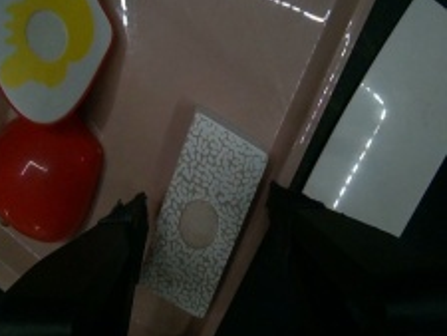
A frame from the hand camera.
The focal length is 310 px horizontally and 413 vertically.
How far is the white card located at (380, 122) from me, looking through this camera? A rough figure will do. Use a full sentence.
The white card located at (380, 122) appears at a camera distance of 16 cm.
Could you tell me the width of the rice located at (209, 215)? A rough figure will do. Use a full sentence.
Measured across, the rice located at (209, 215) comes to 4 cm.
